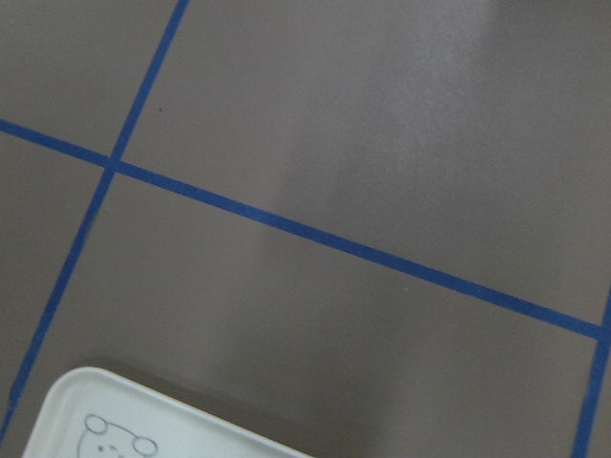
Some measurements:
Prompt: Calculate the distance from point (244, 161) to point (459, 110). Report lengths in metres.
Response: About 0.184 m

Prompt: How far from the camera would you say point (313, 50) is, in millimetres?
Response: About 395 mm

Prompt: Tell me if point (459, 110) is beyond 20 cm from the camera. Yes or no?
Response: Yes

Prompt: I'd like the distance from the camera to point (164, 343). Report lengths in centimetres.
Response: About 35.7 cm

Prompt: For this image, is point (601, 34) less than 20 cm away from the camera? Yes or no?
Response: No

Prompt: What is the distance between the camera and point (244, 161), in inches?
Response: About 15.0 in

